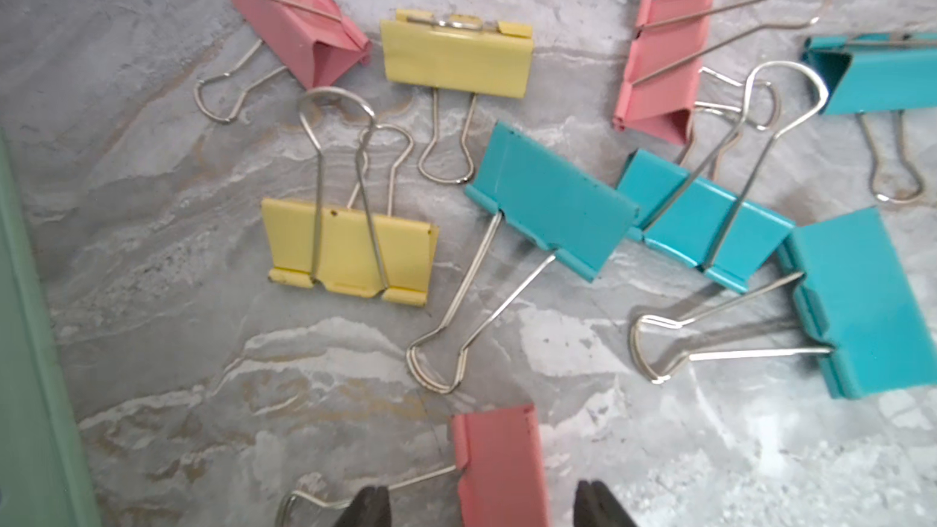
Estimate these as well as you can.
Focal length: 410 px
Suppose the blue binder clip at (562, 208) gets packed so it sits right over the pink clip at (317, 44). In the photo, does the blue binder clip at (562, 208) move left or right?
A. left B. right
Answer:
A
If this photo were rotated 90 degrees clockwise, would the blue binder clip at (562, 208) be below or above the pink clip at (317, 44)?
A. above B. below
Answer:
B
